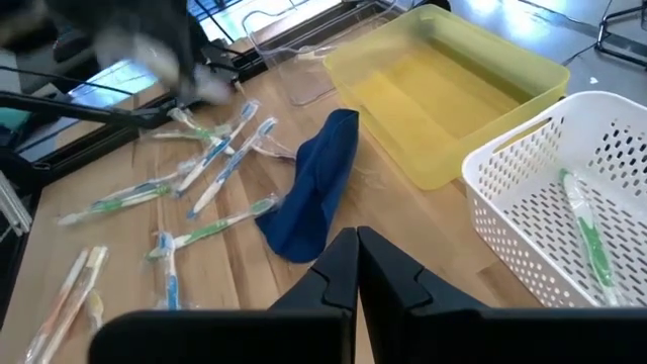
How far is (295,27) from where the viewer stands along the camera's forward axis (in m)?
0.669

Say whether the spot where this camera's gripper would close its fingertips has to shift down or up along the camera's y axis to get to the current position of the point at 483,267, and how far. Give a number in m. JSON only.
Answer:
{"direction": "down", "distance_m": 0.060}

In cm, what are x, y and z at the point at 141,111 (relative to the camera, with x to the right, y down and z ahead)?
(-35.2, -13.0, 60.3)

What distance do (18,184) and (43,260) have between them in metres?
0.197

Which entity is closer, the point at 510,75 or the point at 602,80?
the point at 510,75

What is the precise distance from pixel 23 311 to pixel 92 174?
24.1cm

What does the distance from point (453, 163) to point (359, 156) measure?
12.6 cm

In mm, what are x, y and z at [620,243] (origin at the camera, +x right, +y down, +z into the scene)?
(246, 52, 275)

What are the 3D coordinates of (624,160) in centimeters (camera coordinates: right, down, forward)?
(25.6, -1.9, 28.2)

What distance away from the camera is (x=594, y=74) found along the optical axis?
148.8 cm

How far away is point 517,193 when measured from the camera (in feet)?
1.064

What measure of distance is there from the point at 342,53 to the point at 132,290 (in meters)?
0.422

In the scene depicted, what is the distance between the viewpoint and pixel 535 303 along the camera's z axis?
0.269 m

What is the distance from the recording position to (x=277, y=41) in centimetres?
65.9

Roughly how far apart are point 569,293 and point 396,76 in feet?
1.242

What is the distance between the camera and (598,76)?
1472 mm

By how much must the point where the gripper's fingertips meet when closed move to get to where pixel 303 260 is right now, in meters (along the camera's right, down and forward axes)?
(-0.039, 0.066, 0.245)

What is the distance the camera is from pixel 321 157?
0.387 metres

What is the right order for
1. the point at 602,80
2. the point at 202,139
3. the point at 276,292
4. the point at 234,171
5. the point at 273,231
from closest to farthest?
the point at 276,292, the point at 273,231, the point at 234,171, the point at 202,139, the point at 602,80

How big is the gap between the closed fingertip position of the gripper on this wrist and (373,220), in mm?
256

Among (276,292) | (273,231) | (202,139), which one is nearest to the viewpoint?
(276,292)

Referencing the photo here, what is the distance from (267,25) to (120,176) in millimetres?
430

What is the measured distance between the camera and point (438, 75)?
1.556 feet

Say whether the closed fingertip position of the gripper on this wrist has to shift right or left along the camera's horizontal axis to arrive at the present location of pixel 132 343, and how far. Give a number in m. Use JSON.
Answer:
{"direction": "left", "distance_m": 0.032}

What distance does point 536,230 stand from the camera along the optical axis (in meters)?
0.302

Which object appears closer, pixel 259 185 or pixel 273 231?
pixel 273 231

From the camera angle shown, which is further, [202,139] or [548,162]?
[202,139]
